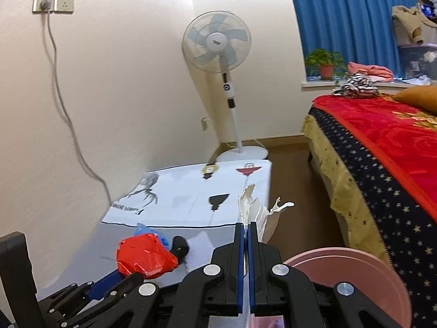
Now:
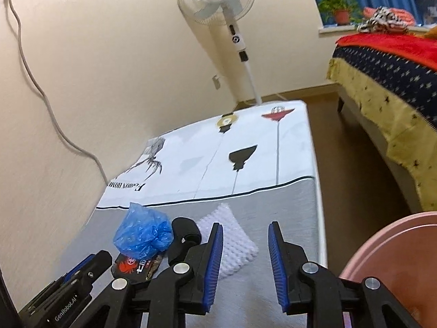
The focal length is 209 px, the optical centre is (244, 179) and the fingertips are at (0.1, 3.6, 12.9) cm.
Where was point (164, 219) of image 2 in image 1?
[163, 237]
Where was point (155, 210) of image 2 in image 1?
[155, 230]
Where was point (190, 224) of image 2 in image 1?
[183, 240]
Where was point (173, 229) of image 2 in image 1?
[172, 242]
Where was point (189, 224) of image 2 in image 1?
[182, 240]
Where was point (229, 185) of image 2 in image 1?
[207, 219]
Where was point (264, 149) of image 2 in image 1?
[234, 197]
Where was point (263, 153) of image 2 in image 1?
[233, 200]
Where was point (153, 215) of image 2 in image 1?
[154, 233]
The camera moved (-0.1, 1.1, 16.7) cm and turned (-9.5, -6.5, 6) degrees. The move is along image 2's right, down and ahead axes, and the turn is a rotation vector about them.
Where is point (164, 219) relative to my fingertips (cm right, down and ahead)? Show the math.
Same point in image 1: (163, 237)
Lens distortion: too large to triangulate
Depth ≈ 28.3 cm
Right of the camera ≈ -11.6 cm
Down from the camera ≈ 5.7 cm
From the fingertips = (right, down, depth) - fingertips = (-11.6, 5.7, 28.3) - (0.1, 3.6, 12.9) = (-11.7, 2.1, 15.4) cm
Is that point where the fingertips would close? no
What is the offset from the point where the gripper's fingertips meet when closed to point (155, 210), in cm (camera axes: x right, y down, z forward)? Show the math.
Same point in image 1: (155, 230)
Lens distortion: too large to triangulate
Depth ≈ 30.6 cm
Right of the camera ≈ -14.1 cm
Down from the camera ≈ 4.9 cm
From the fingertips = (right, down, depth) - fingertips = (-14.1, 4.9, 30.6) - (0.1, 3.6, 12.9) = (-14.2, 1.3, 17.7) cm
Is that point where the fingertips would close? no
